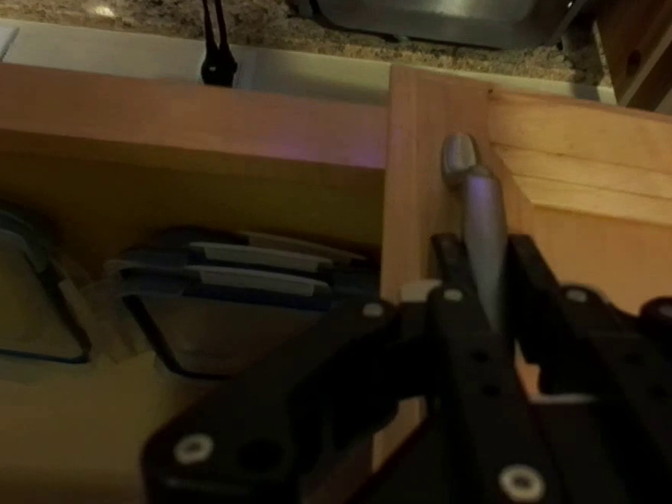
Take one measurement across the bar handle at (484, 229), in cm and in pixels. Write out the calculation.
Real span ≈ 1.3 cm
Edge pixels: (462, 236), (505, 224)
Span in the image = √((505 − 462)² + (236 − 224)²) = 45 px
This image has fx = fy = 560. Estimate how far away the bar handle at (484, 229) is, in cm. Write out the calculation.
Depth = focal length × real span ÷ span in the image = 560 × 1.3 ÷ 45 = 16.2 cm
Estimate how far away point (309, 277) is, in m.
0.319
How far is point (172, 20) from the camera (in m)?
0.738
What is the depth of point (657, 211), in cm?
23.2
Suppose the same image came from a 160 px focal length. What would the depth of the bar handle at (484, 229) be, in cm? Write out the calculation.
Depth = focal length × real span ÷ span in the image = 160 × 1.3 ÷ 45 = 4.6 cm
